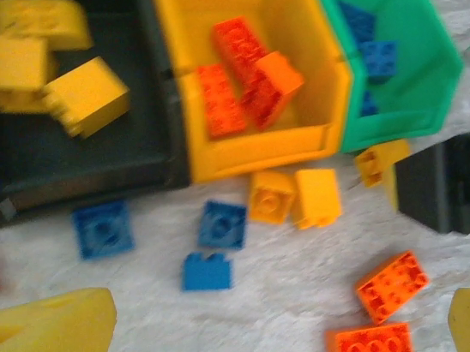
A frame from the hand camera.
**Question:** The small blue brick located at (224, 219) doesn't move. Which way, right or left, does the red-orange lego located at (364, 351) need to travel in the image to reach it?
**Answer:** left

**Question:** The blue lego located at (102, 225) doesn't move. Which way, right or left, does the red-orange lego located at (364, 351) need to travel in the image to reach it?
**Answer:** left

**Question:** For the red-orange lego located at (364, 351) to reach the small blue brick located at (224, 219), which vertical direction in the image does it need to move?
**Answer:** up

